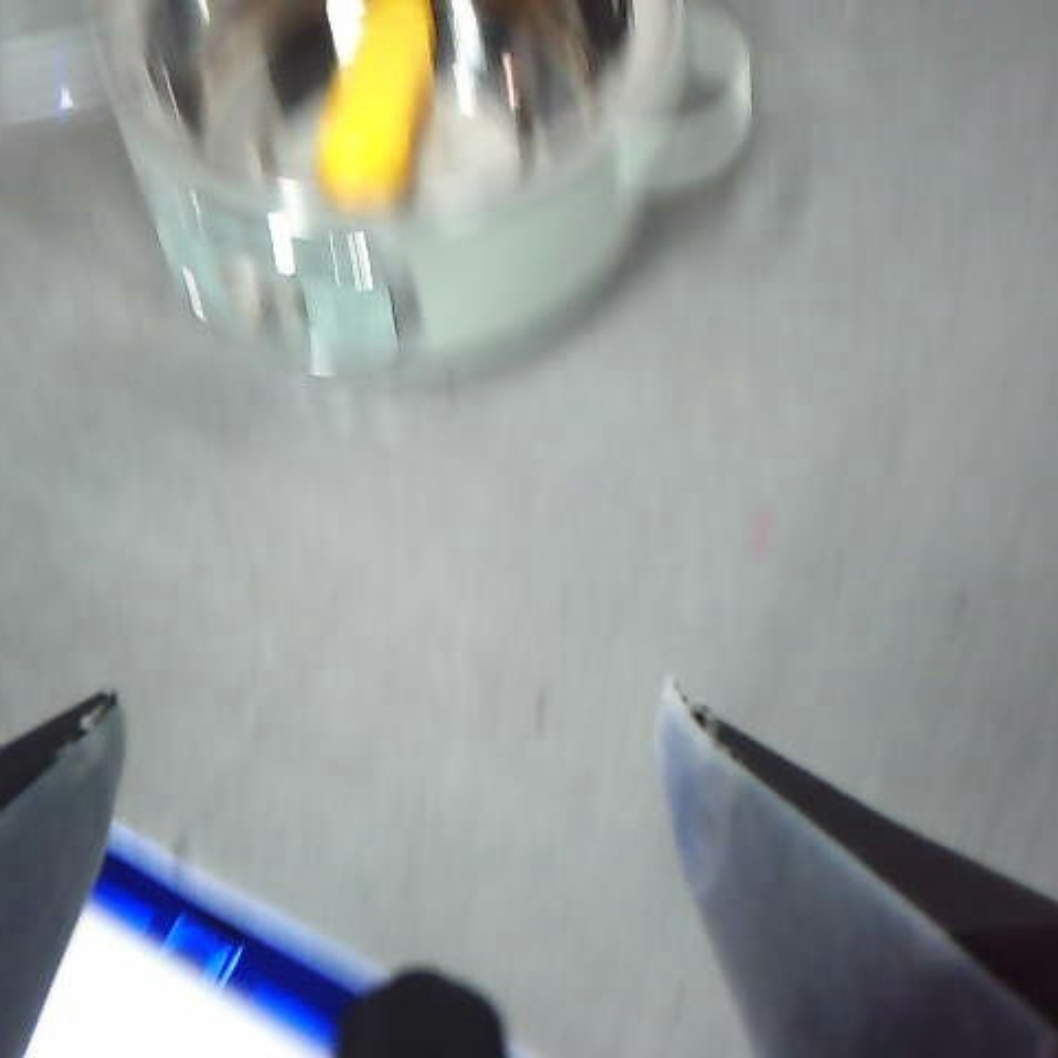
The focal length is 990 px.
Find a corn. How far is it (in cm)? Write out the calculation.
Location: (378, 91)
Edges: (328, 93), (429, 116)
Size in the image = sqrt((429 - 328)**2 + (116 - 93)**2) = 104 px
Physical size ~ 4.9 cm
Depth = focal length * physical size / size in the image = 990 * 4.9 / 104 = 46.6 cm
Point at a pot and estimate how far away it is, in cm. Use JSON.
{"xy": [525, 243], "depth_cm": 38.9}
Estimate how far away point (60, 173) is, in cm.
53.7
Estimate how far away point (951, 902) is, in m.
0.083
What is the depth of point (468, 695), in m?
0.430
